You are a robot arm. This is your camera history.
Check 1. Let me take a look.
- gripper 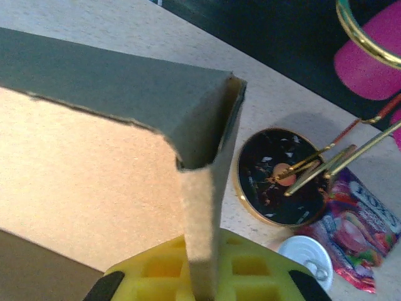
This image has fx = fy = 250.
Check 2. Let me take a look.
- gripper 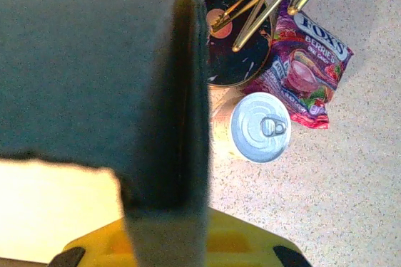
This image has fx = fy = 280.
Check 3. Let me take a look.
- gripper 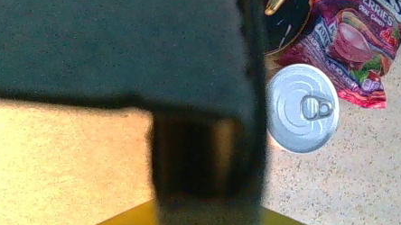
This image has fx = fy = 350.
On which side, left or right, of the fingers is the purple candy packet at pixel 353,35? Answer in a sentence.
Horizontally, the purple candy packet at pixel 353,35 is offset from the gripper to the right.
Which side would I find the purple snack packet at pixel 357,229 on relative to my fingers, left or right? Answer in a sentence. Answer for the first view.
The side of the gripper that the purple snack packet at pixel 357,229 is on is the right.
